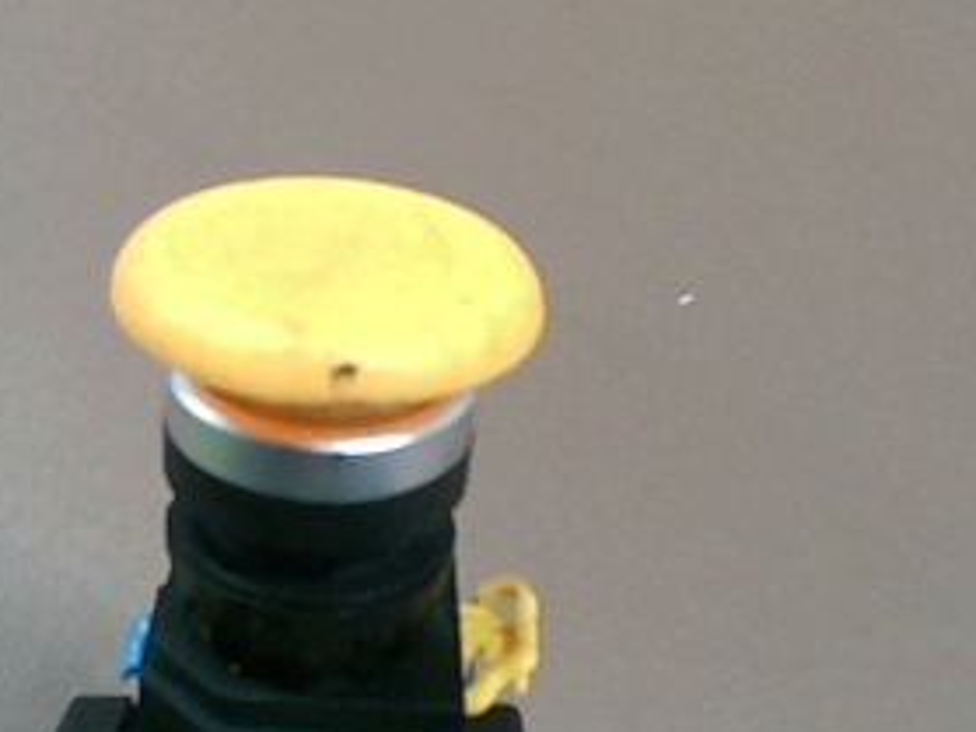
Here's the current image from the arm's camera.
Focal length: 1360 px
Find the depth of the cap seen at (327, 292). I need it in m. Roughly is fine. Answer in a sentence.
The camera is separated from the cap seen at (327, 292) by 0.11 m.

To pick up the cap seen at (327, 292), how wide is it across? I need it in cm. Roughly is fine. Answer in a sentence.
In reality, the cap seen at (327, 292) is 4 cm wide.

